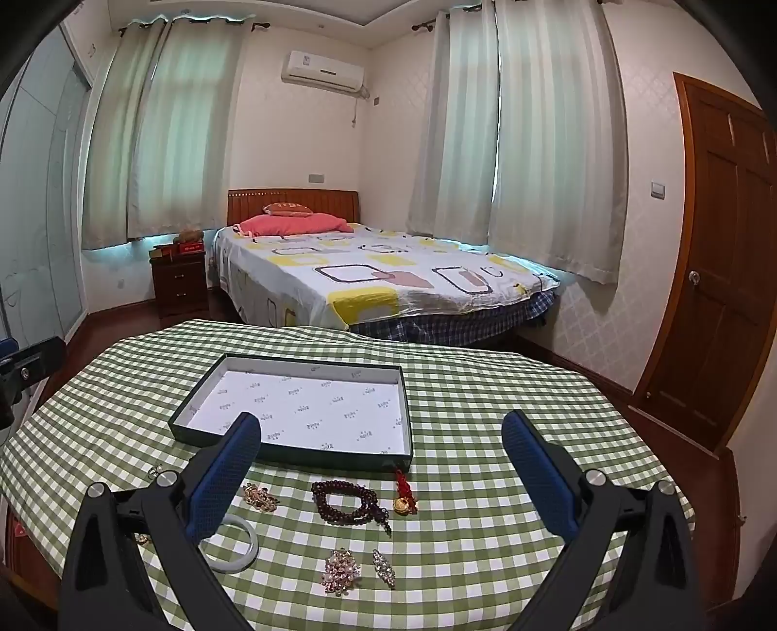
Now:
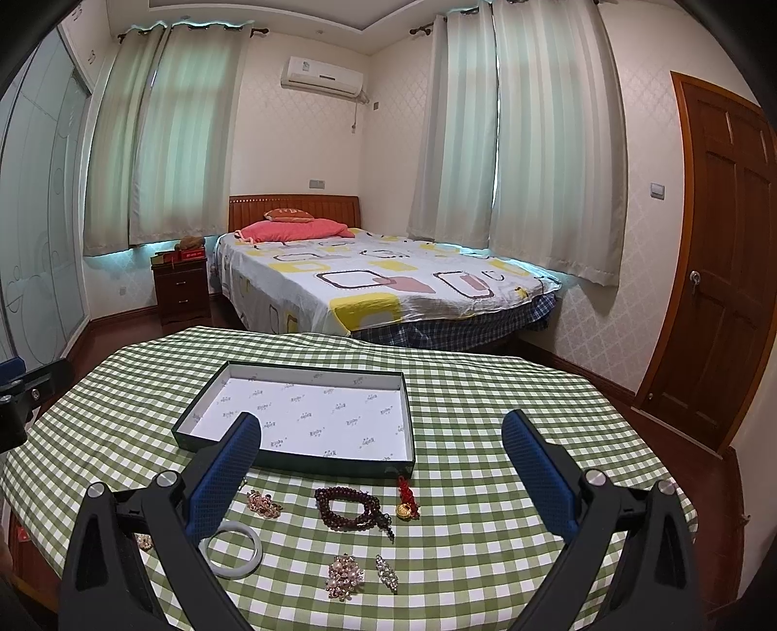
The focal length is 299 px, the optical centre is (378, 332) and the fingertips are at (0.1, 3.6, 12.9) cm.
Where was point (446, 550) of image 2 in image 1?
[444, 545]
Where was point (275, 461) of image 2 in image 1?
[271, 454]
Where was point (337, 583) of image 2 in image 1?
[333, 577]
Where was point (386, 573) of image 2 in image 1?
[383, 567]
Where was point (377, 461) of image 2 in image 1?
[375, 455]
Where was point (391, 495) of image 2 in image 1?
[389, 489]
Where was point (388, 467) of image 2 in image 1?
[385, 460]
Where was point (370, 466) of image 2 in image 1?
[367, 459]
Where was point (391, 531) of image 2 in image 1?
[388, 525]
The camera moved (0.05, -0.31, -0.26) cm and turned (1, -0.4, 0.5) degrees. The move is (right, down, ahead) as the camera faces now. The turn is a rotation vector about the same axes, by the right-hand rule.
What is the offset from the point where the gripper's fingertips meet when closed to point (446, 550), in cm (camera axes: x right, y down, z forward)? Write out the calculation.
In image 1: (444, 545)
Lens distortion: too large to triangulate
Depth by eye ≈ 24.4 cm
Right of the camera ≈ 7.1 cm
Down from the camera ≈ 22.7 cm
From the fingertips = (right, down, depth) − fingertips = (7.1, 22.7, 24.4) − (0.1, 3.6, 12.9) = (7.0, 19.1, 11.5) cm
Between the fingers? no
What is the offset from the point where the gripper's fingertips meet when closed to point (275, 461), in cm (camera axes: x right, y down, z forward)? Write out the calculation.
In image 1: (271, 454)
Lens distortion: too large to triangulate
Depth by eye ≈ 32.9 cm
Right of the camera ≈ -12.8 cm
Down from the camera ≈ 16.0 cm
From the fingertips = (right, down, depth) − fingertips = (-12.8, 16.0, 32.9) − (0.1, 3.6, 12.9) = (-12.9, 12.4, 20.0) cm
Between the fingers? no
